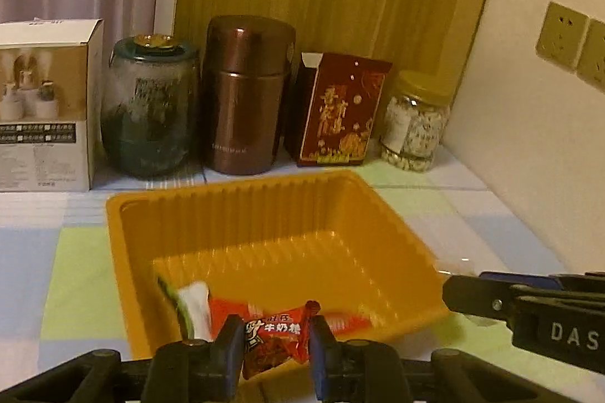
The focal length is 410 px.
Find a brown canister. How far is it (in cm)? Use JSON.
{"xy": [247, 64], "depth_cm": 46.6}
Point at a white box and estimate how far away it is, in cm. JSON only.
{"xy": [37, 71], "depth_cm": 36.0}
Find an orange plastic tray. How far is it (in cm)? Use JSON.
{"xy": [275, 244], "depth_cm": 45.0}
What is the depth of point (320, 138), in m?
0.57
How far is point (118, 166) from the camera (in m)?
0.50
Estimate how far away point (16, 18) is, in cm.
104.9
